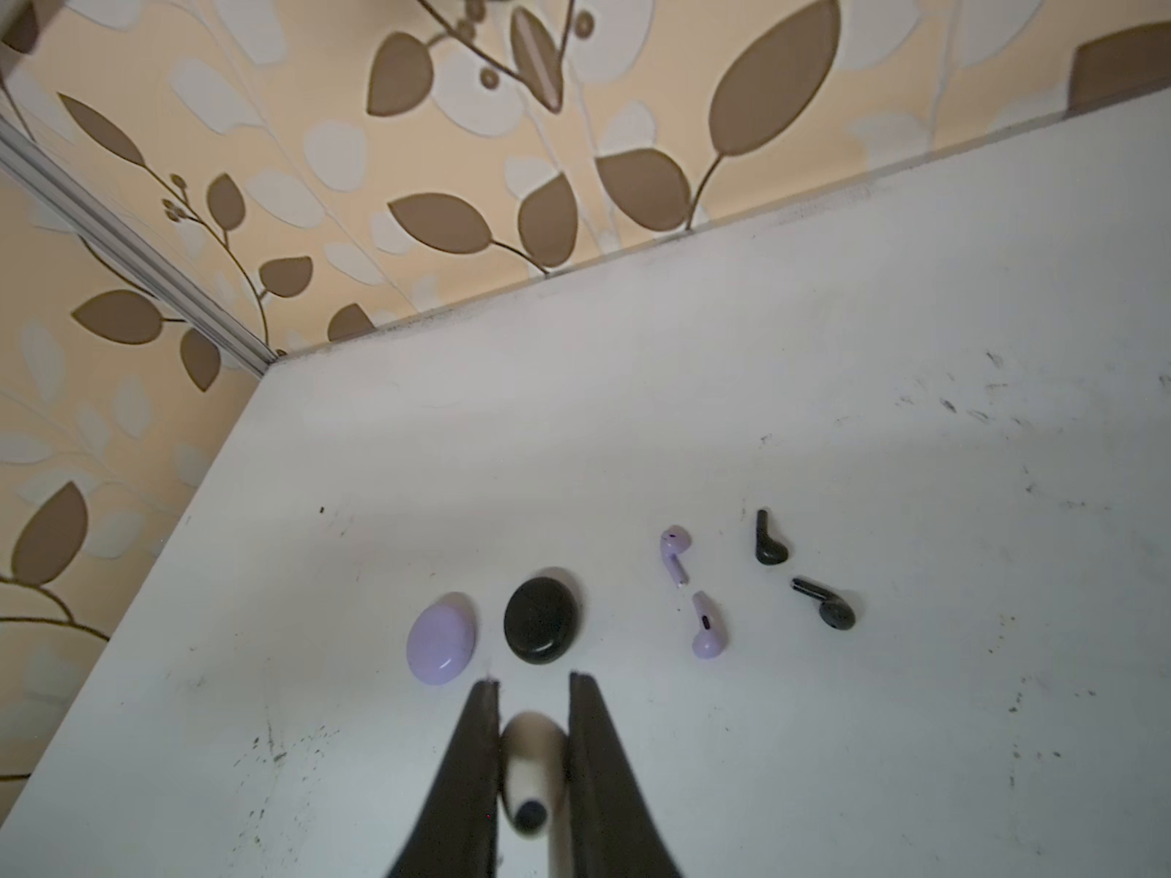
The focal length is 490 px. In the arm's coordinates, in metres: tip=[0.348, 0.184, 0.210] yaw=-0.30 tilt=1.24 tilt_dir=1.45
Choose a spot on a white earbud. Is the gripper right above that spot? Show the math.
White earbud: pixel (526, 767)
Where the gripper would land: (722, 816)
Offset right in the picture ≈ 0.008 m, ignoring height (the point only appears left of the landing spot because of the viewpoint)
Offset up in the picture ≈ -0.011 m, ignoring height (the point only appears above the landing spot because of the viewpoint)
Picture right, in the arm's axes = (cos(yaw), sin(yaw)) = (cos(-0.30), sin(-0.30)) = (0.955, -0.296)
Picture up, in the arm's axes = (-sin(yaw), cos(yaw)) = (0.296, 0.955)
Move = offset right × picture right + offset up × picture up = 0.008 × (0.955, -0.296) + (-0.011) × (0.296, 0.955) = (0.004, -0.013) m
Goal = tip + move = (0.348, 0.184) + (0.004, -0.013) = (0.352, 0.171) m
Length of the move = √(0.004² + (-0.013)²) = 0.014 m
Lined up (within 0.02 m)? 0.014 < 0.02, so yes
